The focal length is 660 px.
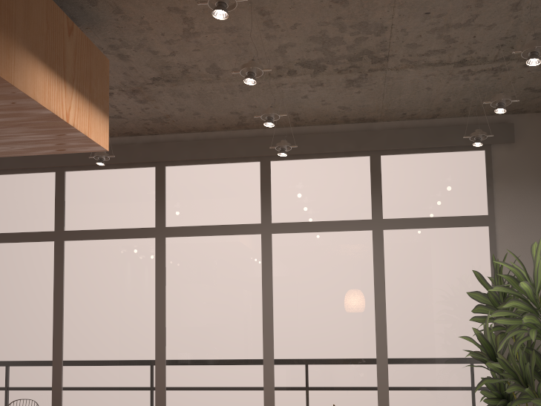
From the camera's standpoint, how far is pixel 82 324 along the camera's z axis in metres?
6.17

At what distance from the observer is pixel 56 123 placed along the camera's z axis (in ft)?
11.3

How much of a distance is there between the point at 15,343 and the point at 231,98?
3176 mm

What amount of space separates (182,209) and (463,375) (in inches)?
117

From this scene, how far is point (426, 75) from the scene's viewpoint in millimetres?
5034

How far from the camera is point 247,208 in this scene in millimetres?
6160

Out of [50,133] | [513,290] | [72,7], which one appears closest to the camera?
[50,133]

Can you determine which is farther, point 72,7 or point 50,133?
point 72,7

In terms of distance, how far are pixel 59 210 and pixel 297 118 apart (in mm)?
2481

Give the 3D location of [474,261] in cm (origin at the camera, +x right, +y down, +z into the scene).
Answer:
(181, 52, 581)

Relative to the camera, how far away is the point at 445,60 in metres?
4.76

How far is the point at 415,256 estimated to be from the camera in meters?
5.88

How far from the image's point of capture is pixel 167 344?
6.03 metres

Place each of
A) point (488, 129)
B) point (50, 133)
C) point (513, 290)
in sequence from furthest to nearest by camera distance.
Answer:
point (488, 129), point (513, 290), point (50, 133)

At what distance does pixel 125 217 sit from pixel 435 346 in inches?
123

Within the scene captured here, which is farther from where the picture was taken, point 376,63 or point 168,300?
point 168,300

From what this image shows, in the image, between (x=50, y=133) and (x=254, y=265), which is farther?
(x=254, y=265)

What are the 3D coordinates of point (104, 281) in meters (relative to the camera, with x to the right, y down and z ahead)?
(-1.60, 0.75, 6.22)

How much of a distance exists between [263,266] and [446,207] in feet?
5.68

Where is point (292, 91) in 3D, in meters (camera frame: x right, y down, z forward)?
(0.17, -0.88, 5.32)

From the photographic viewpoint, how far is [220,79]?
16.5 feet

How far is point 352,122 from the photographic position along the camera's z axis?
20.2ft

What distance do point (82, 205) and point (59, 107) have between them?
10.3ft
